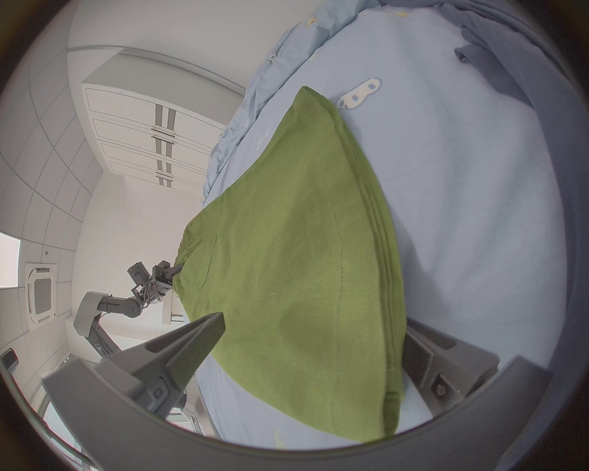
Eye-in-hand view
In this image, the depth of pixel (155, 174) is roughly 162.1 cm.
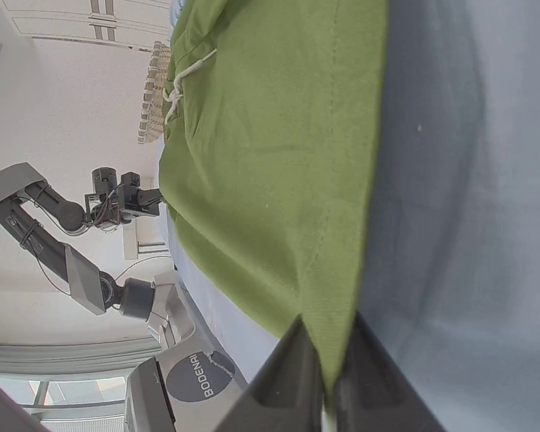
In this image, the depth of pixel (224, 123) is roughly 19.6 cm.
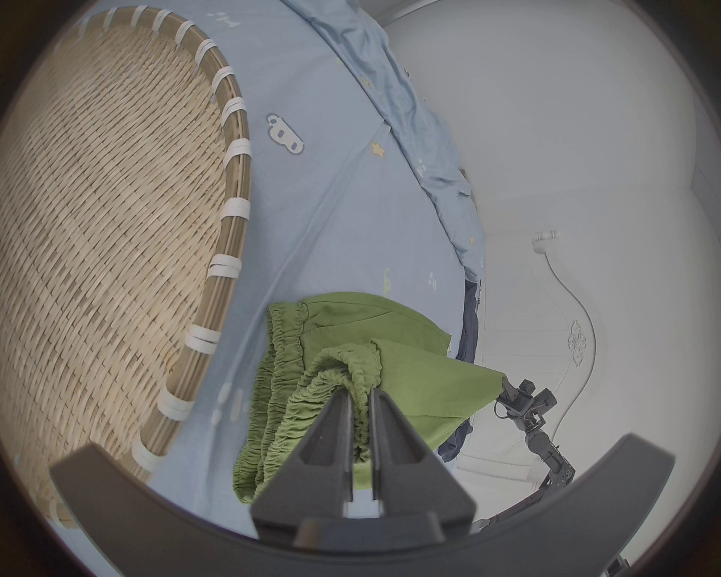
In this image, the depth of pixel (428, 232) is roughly 44.9 cm.
